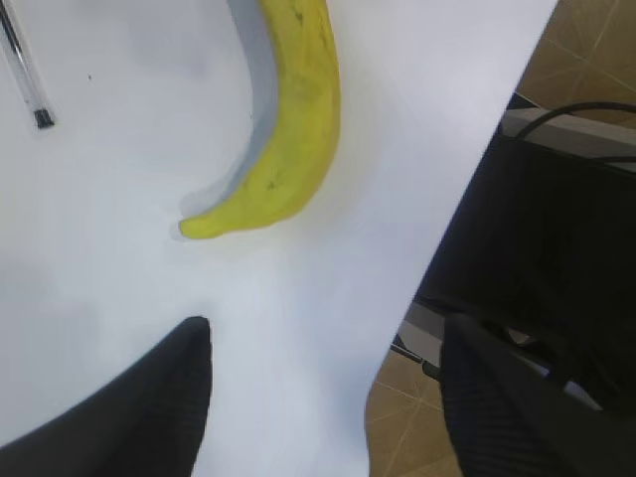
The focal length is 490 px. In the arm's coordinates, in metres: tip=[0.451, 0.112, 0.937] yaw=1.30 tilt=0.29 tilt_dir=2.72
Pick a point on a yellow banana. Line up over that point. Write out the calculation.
Yellow banana: pixel (294, 129)
Spot straight below the gripper: (310, 251)
Gap right in the picture: about -0.010 m
Gap up in the picture: about 0.067 m
Picture right, in the arm's axes = (cos(yaw), sin(yaw)) = (cos(1.30), sin(1.30)) = (0.267, 0.964)
Picture up, in the arm's axes = (-sin(yaw), cos(yaw)) = (-0.964, 0.267)
Move = gap right * picture right + gap up * picture up = -0.010 * (0.267, 0.964) + 0.067 * (-0.964, 0.267) = (-0.067, 0.008) m
New position = tip + move = (0.451, 0.112) + (-0.067, 0.008) = (0.384, 0.120) m
Length of the move = sqrt((-0.067)^2 + 0.008^2) = 0.067 m
Lined up already (within 0.02 m)? 0.067 >= 0.02, so no
